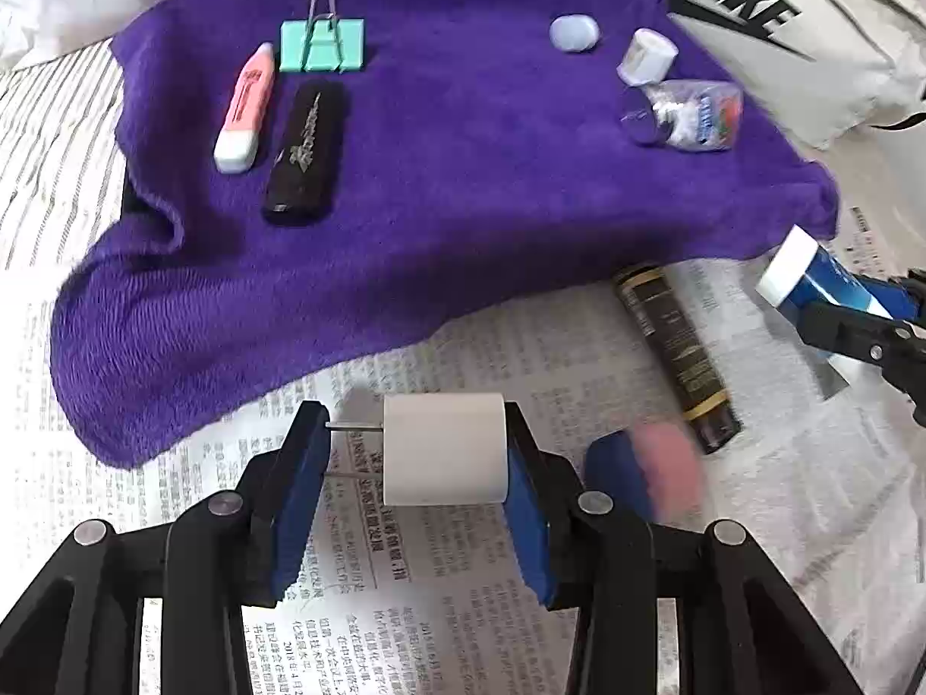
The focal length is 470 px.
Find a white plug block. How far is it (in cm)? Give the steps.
Location: (443, 460)
Endpoints: (382, 450), (506, 450)
Apparent size = 506 − 382 = 124 px
Physical size ≈ 2.7 cm
Distance = focal length × physical size / apparent size = 470 × 2.7 / 124 = 10.2 cm
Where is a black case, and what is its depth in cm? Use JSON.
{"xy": [303, 153], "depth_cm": 17.0}
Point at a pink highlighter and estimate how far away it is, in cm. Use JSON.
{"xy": [246, 107], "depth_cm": 18.0}
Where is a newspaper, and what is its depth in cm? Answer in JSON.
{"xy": [432, 620], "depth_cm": 11.1}
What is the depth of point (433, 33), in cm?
24.2
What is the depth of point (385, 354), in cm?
15.2
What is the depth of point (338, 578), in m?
0.116
